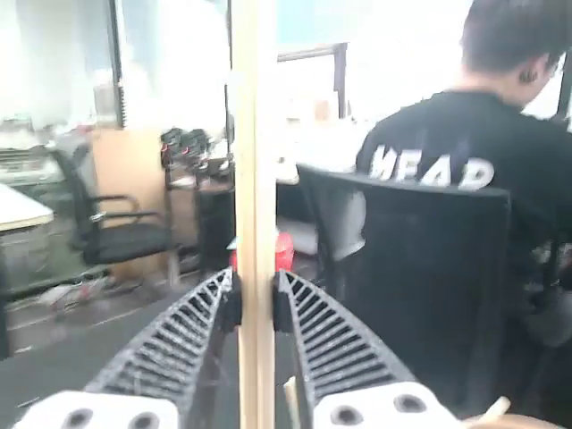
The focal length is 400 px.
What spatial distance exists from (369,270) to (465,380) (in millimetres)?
245

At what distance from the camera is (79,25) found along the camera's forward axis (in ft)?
7.603

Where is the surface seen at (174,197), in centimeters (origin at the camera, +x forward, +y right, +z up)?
(219.9, -57.5, 5.7)

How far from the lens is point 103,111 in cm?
243.0

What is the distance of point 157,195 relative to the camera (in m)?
2.199

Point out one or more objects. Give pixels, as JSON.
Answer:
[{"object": "chopstick", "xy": [255, 161]}]

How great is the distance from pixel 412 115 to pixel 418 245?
241 mm

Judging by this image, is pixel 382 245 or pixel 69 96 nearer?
pixel 382 245

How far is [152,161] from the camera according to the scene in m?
2.170

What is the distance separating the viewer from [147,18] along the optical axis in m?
2.502

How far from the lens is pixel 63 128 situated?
2.298 m

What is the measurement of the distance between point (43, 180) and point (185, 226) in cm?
80.4

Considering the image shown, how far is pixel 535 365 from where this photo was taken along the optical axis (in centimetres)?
77.9

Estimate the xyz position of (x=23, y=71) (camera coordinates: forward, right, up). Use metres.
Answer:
(2.158, -1.366, 0.731)

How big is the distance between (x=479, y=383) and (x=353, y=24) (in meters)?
1.887

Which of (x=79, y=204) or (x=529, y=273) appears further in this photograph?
(x=79, y=204)

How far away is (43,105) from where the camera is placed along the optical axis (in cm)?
222.7

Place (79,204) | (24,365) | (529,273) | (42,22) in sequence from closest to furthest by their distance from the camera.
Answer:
(24,365) < (529,273) < (79,204) < (42,22)
